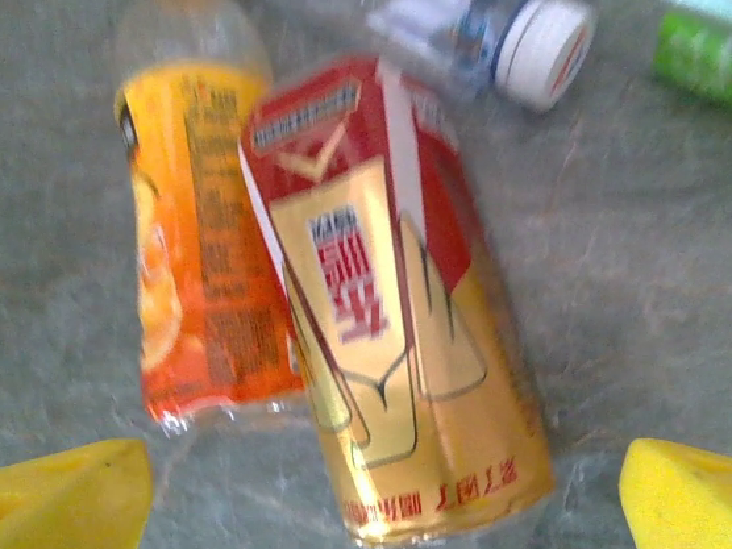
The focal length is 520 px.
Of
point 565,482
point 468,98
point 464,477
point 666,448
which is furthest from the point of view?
point 468,98

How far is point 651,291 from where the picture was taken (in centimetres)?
17.2

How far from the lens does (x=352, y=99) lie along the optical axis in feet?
0.490

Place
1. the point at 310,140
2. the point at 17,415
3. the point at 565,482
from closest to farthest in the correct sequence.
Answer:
the point at 310,140 → the point at 565,482 → the point at 17,415

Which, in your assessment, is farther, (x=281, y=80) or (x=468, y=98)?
(x=281, y=80)

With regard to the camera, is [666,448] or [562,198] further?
[562,198]

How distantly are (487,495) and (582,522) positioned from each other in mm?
67

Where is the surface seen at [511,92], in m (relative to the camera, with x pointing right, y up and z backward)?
(0.049, 0.061, -0.171)

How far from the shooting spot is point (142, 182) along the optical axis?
187 millimetres

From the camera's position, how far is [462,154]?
0.204m

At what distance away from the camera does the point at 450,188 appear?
16.1 cm

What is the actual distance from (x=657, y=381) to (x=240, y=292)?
0.141 m

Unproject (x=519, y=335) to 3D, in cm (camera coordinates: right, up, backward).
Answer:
(5.6, -2.2, -18.6)

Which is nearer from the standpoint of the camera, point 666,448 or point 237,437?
point 666,448

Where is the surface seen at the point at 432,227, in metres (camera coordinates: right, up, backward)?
(0.019, 0.013, -0.145)

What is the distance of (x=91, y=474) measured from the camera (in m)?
0.077

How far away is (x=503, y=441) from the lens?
0.435ft

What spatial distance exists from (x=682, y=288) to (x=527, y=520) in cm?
9.5

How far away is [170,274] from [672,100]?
0.602ft

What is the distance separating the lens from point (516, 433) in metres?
0.136

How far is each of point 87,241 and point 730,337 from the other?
29.1 cm

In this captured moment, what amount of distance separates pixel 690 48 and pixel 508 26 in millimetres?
53

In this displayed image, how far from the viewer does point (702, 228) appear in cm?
16.8
